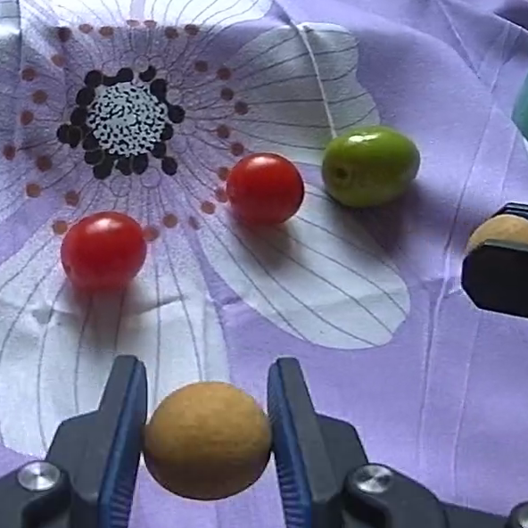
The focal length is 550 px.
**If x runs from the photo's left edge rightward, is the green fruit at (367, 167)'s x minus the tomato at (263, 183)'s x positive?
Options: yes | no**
yes

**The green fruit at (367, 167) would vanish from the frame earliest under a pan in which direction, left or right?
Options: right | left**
left

